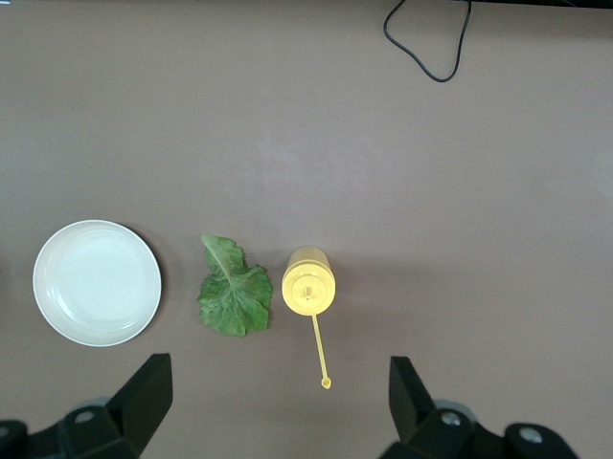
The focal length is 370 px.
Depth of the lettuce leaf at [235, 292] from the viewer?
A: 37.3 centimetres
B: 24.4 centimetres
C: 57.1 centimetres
C

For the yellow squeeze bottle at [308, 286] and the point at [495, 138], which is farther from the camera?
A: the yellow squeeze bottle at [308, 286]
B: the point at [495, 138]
B

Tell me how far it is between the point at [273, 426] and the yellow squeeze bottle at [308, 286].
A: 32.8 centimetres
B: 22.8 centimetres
A

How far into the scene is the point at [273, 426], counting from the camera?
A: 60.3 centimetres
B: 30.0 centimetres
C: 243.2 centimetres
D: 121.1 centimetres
A

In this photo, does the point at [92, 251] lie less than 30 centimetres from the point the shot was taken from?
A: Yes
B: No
B

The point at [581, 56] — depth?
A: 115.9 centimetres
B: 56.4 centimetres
B

